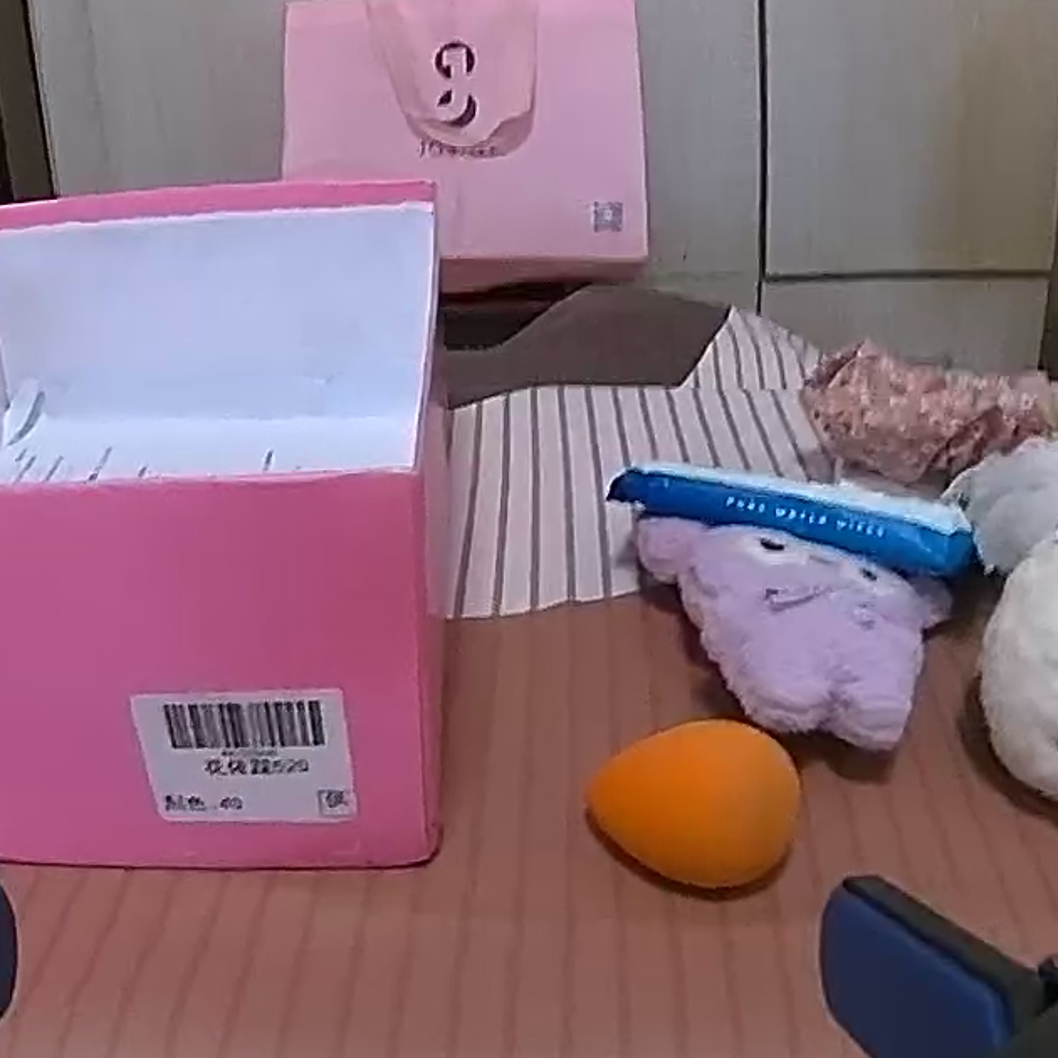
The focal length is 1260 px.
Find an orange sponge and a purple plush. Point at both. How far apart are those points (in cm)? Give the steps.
Orange sponge: pixel (696, 803), depth ~ 28.3 cm
Purple plush: pixel (817, 637), depth ~ 31.8 cm
Gap in the image plane ~ 5.5 cm
Depth gap = 31.8 - 28.3 = 3.5 cm
Total distance = sqrt(gap in the image plane**2 + depth gap**2) = sqrt(5.5**2 + 3.5**2) = 6.5 cm
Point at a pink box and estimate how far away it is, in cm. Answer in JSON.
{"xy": [61, 553], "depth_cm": 26.3}
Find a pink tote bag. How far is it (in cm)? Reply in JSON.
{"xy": [509, 98], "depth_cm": 102.1}
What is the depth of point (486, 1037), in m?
0.262
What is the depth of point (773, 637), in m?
0.321
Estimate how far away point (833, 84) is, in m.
1.115
